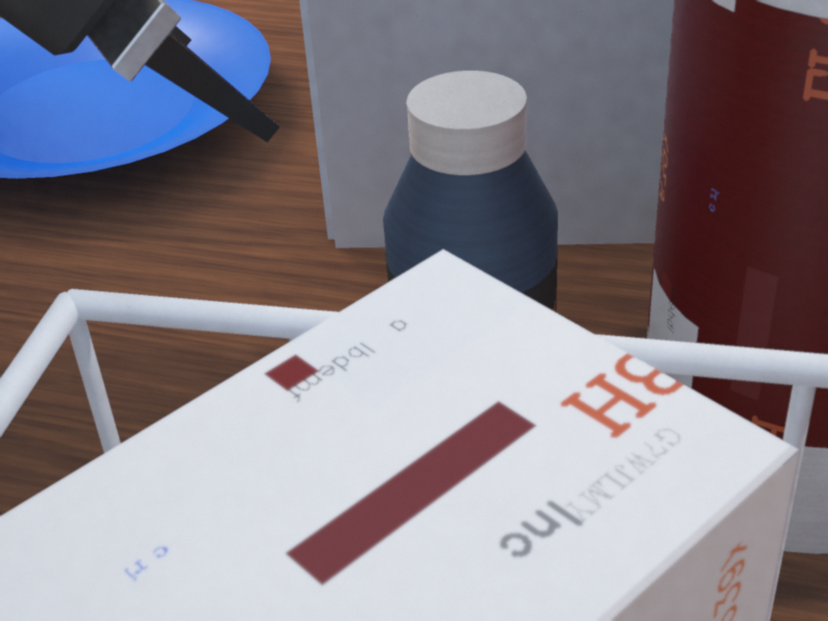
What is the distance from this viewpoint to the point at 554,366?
17.0 cm

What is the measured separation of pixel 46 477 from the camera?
37.4 cm

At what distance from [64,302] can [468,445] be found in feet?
0.36

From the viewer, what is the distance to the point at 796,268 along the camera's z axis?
281 millimetres

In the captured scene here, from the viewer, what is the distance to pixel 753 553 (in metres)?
0.16

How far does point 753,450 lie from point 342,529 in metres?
0.05

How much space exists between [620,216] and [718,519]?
0.31 meters

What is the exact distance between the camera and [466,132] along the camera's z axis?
0.30 m

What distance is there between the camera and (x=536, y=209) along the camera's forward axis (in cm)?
31.6

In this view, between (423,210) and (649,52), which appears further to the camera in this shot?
(649,52)

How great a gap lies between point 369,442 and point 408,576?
2.3 centimetres

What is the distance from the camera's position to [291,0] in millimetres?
637

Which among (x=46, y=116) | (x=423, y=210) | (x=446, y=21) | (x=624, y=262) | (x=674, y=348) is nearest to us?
(x=674, y=348)

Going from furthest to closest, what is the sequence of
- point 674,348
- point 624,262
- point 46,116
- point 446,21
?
point 46,116
point 624,262
point 446,21
point 674,348

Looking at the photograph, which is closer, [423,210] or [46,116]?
[423,210]

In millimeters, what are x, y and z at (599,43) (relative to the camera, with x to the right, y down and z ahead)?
(61, -88, 404)

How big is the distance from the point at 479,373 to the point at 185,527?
0.04 meters

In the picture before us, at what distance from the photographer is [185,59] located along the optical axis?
29.7 centimetres

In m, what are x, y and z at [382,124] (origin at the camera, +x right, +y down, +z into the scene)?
(-0.011, -0.064, 0.427)

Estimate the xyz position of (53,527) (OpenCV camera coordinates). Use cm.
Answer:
(-4.4, 2.7, 15.2)

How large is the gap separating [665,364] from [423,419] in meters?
0.07

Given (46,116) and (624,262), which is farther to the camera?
(46,116)

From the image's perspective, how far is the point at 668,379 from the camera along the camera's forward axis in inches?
6.58
